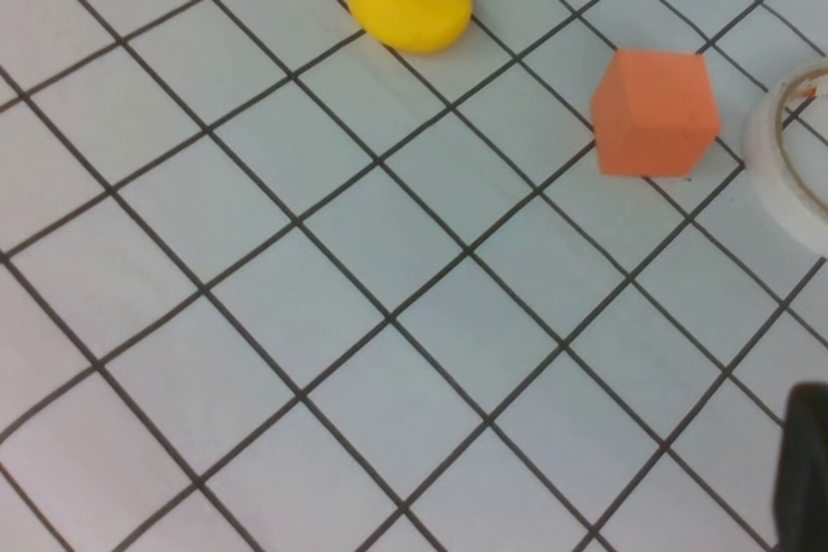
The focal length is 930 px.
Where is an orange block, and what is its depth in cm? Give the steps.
Location: (655, 110)
Opposite edges: (593, 113), (717, 113)
Size in the image = 717 - 593 = 124 px
Physical size ≈ 5.1 cm
Depth = focal length · physical size / size in the image = 930 · 5.1 / 124 = 38.2 cm
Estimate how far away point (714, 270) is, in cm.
36.8
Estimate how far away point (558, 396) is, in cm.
32.8
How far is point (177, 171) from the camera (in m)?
0.337
